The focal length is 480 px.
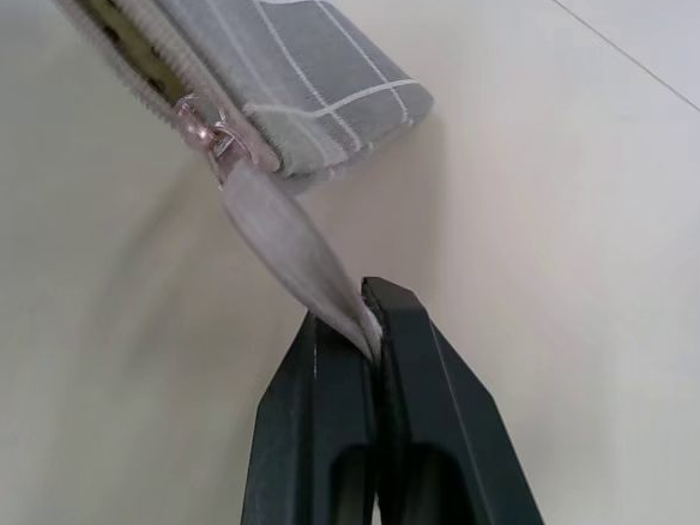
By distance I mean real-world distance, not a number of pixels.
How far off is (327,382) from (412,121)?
0.439 ft

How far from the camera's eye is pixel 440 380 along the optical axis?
2.55 inches

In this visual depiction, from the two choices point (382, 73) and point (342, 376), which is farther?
point (382, 73)

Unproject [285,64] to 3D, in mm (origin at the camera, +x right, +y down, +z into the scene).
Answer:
(-16, -51, 119)

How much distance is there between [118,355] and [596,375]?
135 millimetres

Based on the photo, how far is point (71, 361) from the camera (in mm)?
130

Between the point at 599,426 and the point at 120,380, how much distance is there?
12.9 centimetres

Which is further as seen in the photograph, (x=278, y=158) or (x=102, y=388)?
(x=102, y=388)

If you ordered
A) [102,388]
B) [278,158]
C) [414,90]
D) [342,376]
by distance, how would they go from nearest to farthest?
[342,376]
[278,158]
[102,388]
[414,90]

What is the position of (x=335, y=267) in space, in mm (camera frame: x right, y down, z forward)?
(-2, 1, 71)

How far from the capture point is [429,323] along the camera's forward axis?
7.3 centimetres

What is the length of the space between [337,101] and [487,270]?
0.229ft

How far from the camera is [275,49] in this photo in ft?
0.393

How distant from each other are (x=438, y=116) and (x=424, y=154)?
0.023m

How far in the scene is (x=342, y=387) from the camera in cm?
6.2

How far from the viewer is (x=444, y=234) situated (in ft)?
0.516

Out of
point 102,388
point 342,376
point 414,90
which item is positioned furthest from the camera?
point 414,90

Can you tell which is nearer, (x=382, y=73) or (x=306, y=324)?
(x=306, y=324)

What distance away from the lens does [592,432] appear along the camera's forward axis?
0.125 m

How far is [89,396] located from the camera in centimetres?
12.4

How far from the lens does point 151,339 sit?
13.2cm

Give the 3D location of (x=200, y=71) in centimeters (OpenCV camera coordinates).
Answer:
(-2.5, -3.2, 7.9)

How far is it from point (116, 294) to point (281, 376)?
98mm
